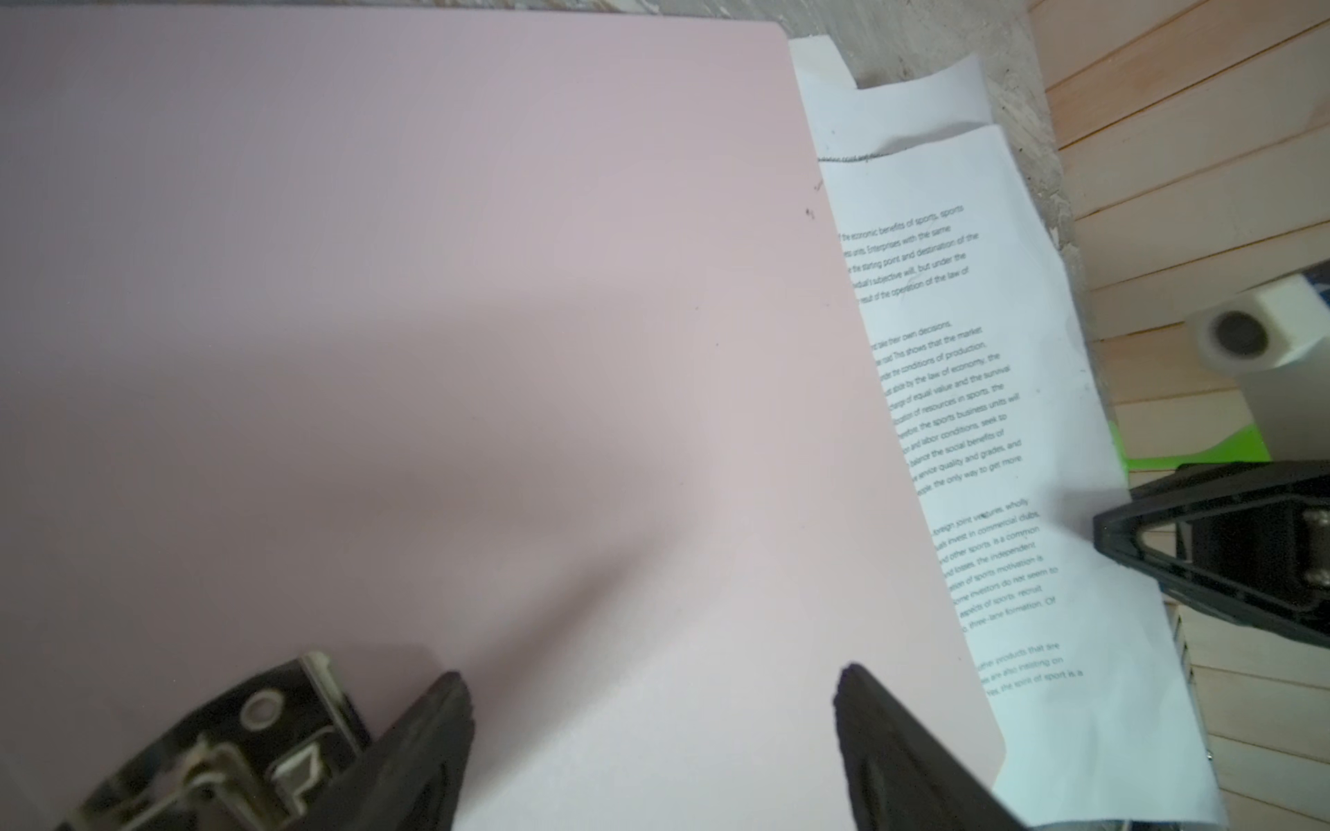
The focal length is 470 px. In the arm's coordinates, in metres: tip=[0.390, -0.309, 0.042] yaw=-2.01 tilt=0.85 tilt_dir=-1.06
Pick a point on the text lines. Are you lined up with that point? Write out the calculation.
Text lines: at (936, 404)
Going straight down, the gripper lands at: (595, 668)
Error right in the picture: about 0.178 m
Error up in the picture: about 0.084 m
Picture right, in the arm's axes = (cos(yaw), sin(yaw)) = (cos(-2.01), sin(-2.01)) = (-0.425, -0.905)
Picture up, in the arm's axes = (-sin(yaw), cos(yaw)) = (0.905, -0.425)
Move = error right * picture right + error up * picture up = 0.178 * (-0.425, -0.905) + 0.084 * (0.905, -0.425) = (0.000, -0.197) m
Goal = tip + move = (0.390, -0.309) + (0.000, -0.197) = (0.390, -0.506) m
Length of the move = sqrt(0.000^2 + (-0.197)^2) = 0.197 m
Lined up (within 0.02 m)? 0.197 >= 0.02, so no
